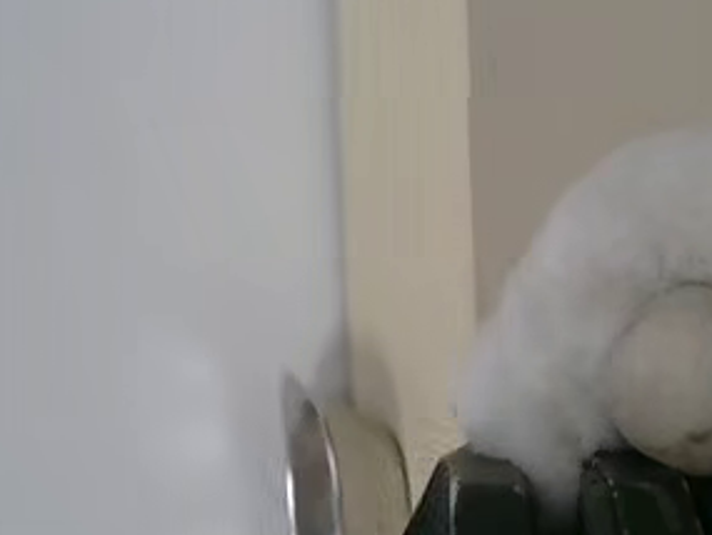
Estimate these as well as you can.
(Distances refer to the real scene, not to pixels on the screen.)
### The point at (x=303, y=401) to the point at (x=518, y=408), how far? Reply in plain English.
Straight-line distance, the point at (x=303, y=401) to the point at (x=518, y=408): 0.499 m.

### The point at (x=635, y=308) to the point at (x=635, y=158), how far? Reply in plain English.
Straight-line distance, the point at (x=635, y=308) to the point at (x=635, y=158): 0.017 m.

### The point at (x=648, y=516) to the point at (x=435, y=211), how far? Reply in plain English.
Straight-line distance, the point at (x=648, y=516) to the point at (x=435, y=211): 0.370 m.

### 0.06 m — is the point at (x=518, y=408) closer than that to the camera? Write 1 for yes and 0 for no.
0

### How far off is the point at (x=435, y=211) from whoever took this picture? Answer in a sentence.
The camera depth at the point at (x=435, y=211) is 0.442 m.

### I need to know if the point at (x=635, y=308) is closer than 0.04 m to the camera. Write 1 for yes and 0 for no.
0

